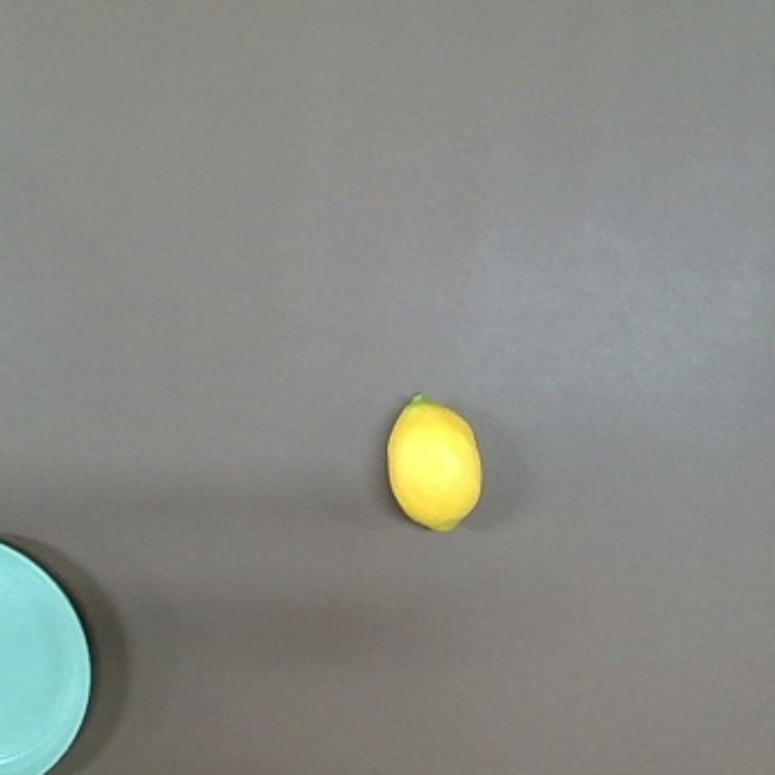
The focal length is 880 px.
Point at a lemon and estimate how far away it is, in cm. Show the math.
Pixel: (433, 458)
Edge pixels: (435, 402), (435, 529)
Size in the image = 529 - 402 = 127 px
True size ~ 8.3 cm
Depth = focal length * true size / size in the image = 880 * 8.3 / 127 = 57.5 cm
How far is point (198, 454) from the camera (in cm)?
61.8
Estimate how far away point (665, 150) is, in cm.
58.5
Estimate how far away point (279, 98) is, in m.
0.59
